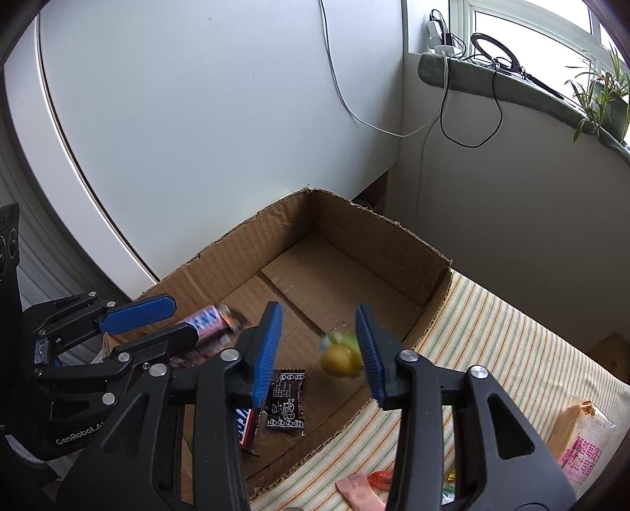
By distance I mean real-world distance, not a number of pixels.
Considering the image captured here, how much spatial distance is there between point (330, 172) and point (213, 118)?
0.815 feet

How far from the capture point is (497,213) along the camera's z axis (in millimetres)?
471

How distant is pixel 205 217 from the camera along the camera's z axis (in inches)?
10.72

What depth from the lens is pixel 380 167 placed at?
56.4 cm

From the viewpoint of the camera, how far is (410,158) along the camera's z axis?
1.878 ft

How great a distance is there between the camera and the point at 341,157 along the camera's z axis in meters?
0.426

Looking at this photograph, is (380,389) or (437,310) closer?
(380,389)

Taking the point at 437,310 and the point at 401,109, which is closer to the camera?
the point at 437,310

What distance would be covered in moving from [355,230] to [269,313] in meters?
0.146

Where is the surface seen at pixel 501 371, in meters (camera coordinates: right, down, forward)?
(0.168, 0.112, 0.150)

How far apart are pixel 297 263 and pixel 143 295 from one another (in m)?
0.155

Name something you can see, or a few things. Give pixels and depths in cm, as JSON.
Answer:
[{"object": "cardboard box", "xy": [394, 252], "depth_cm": 20.6}]

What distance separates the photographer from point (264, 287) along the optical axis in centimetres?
23.7

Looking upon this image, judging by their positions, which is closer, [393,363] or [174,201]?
[393,363]

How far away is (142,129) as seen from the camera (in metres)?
0.163

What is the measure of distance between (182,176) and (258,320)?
170 mm

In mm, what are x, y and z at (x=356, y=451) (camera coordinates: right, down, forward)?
(30, 152, 131)

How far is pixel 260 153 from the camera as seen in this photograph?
29.1 centimetres
